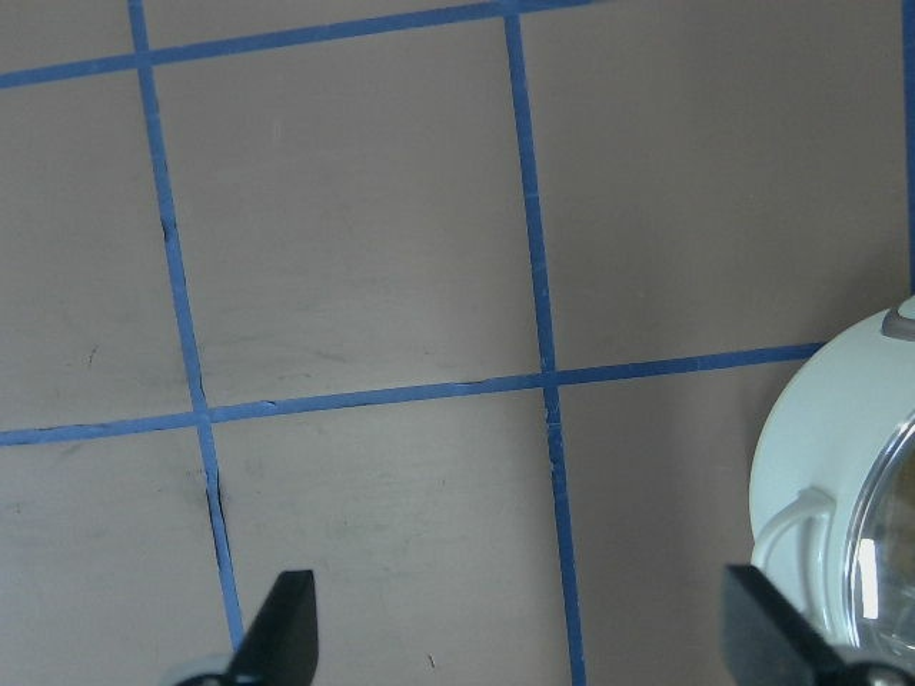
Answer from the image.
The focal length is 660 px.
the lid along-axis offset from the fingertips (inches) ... 7.6
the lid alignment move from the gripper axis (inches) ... right: 8.9 and down: 4.6
